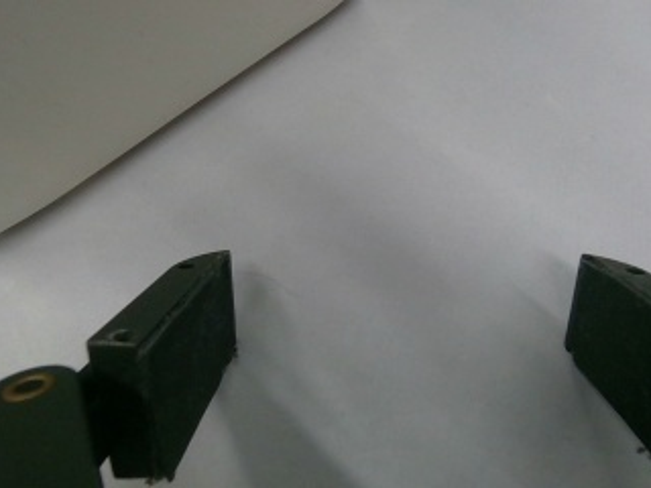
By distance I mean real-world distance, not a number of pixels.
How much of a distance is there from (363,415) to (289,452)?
0.02 m

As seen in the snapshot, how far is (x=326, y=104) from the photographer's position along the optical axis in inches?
5.61

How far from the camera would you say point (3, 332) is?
0.374ft

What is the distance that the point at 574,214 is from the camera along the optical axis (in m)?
0.12

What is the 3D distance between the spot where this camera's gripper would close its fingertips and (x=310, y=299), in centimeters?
2.2

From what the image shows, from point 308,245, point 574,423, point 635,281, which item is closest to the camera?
point 635,281

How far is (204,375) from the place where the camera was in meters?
0.08

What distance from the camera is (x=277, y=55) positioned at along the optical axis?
15.4cm

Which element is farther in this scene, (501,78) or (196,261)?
(501,78)

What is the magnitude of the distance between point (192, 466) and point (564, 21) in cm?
18.2

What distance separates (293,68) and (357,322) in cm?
9.2

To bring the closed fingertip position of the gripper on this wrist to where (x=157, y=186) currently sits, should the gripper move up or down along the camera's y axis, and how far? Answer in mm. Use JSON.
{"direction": "up", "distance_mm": 23}

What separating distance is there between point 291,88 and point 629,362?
121mm

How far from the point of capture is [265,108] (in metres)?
0.14

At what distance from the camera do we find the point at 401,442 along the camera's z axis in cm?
9.6

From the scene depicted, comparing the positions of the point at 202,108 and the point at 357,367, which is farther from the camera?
the point at 202,108

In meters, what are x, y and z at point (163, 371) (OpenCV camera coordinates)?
(-0.023, 0.018, 0.064)

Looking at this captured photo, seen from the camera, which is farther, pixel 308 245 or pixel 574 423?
pixel 308 245

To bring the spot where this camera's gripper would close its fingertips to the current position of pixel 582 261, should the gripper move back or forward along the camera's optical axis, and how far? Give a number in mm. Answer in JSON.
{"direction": "back", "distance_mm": 28}

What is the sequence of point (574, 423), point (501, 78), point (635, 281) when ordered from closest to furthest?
point (635, 281) < point (574, 423) < point (501, 78)

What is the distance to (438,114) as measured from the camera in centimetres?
13.8

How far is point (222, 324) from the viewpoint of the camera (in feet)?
0.28

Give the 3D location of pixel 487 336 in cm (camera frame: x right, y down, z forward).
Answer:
(3.9, 2.2, 10.4)

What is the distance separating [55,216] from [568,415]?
142 mm

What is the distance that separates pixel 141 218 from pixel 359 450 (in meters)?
0.08

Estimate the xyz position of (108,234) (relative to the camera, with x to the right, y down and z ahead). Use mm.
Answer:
(-59, -3, 125)

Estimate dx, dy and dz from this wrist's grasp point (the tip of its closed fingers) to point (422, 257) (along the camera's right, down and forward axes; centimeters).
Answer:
(0.9, -0.3, 0.4)
